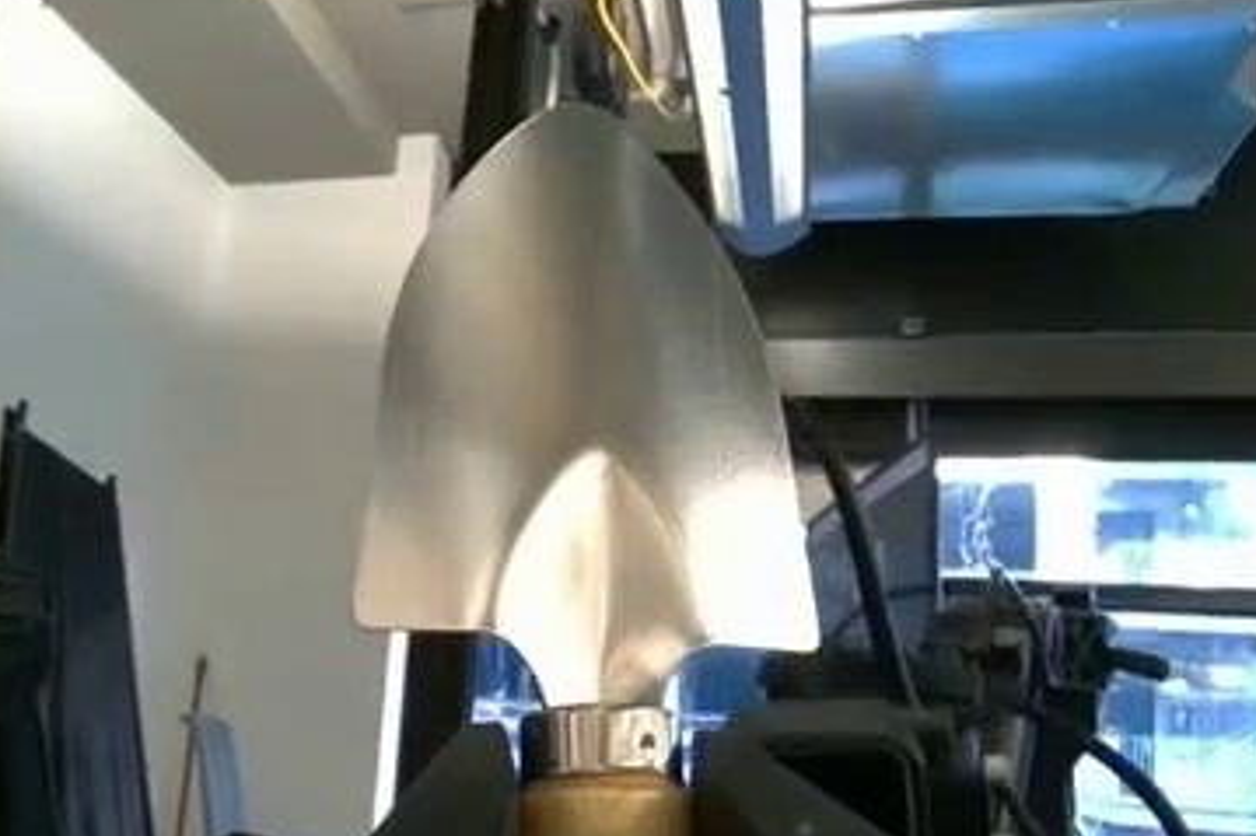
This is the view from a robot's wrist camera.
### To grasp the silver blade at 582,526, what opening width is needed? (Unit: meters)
0.041 meters

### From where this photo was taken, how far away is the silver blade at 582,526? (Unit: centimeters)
10.3 centimeters

